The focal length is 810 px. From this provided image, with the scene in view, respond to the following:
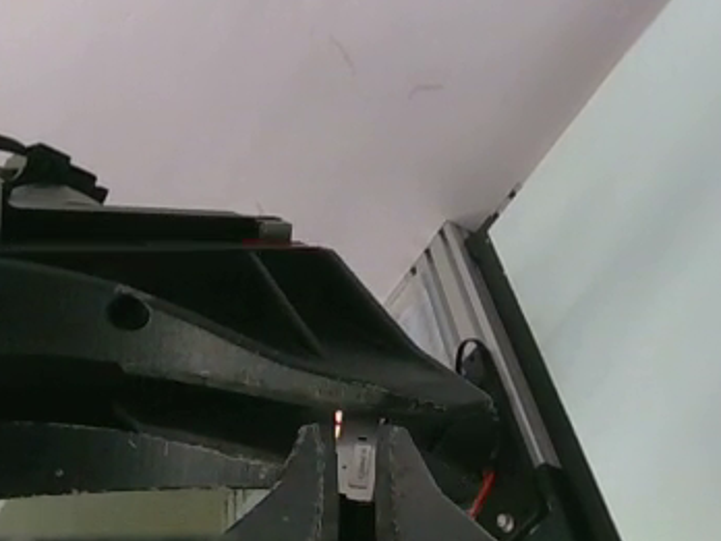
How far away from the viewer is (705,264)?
55.6cm

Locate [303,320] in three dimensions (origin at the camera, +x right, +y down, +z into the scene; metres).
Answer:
(-0.013, 0.012, 0.190)

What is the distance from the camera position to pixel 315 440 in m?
0.129

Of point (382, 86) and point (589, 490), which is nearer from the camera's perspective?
point (589, 490)

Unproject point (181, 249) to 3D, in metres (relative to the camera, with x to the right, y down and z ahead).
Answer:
(-0.042, -0.005, 0.189)

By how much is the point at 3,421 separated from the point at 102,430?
0.074ft

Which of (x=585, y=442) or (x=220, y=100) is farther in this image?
(x=220, y=100)

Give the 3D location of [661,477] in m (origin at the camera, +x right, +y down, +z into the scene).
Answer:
(0.197, 0.135, 0.521)

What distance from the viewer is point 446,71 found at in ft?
2.726

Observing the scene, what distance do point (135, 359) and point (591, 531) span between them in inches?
18.00

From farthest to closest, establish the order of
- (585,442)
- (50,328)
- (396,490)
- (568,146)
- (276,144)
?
(276,144)
(568,146)
(585,442)
(50,328)
(396,490)

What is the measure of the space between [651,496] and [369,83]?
0.490 meters

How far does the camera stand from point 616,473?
21.92 inches

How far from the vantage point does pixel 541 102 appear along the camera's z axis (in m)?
0.863

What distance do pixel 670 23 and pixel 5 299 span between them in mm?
651

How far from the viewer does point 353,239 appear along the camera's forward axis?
94.6 centimetres

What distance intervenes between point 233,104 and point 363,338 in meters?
0.669

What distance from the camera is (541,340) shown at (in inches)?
26.92

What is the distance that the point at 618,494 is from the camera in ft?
1.797

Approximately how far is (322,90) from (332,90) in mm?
11

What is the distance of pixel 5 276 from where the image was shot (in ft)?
0.580

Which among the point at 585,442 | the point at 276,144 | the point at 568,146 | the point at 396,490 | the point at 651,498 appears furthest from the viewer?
the point at 276,144

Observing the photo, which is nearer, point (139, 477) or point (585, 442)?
point (139, 477)
